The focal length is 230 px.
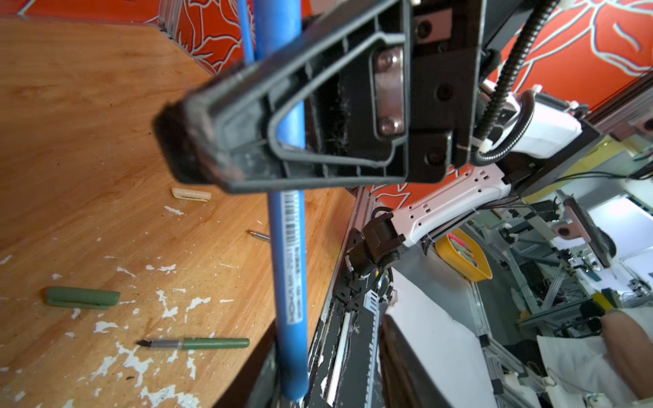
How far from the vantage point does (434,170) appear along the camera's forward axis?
3.81 inches

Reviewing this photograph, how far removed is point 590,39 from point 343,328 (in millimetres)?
748

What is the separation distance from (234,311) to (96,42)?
58.1 centimetres

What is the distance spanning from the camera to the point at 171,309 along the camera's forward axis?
291 mm

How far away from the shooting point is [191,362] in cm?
27.3

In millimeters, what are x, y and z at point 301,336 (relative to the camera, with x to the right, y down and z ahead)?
(-10, 44, 77)

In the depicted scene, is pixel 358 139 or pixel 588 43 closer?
pixel 358 139

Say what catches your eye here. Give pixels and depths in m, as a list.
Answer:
- green pen (198, 344): 0.279 m
- tan cap (191, 194): 0.387 m
- green cap (82, 298): 0.245 m

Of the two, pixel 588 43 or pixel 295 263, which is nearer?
pixel 295 263

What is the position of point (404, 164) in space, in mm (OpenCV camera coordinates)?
(31, -13, 99)

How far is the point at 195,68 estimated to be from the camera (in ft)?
2.009

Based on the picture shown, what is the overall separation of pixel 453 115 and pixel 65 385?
14.83 inches

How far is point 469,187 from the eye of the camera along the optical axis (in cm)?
38.9

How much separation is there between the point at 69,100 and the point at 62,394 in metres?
0.392

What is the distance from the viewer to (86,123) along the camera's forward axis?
362mm

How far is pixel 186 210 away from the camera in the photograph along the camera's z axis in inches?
14.83

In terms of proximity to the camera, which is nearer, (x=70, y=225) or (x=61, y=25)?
(x=70, y=225)

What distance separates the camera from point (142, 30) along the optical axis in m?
0.576
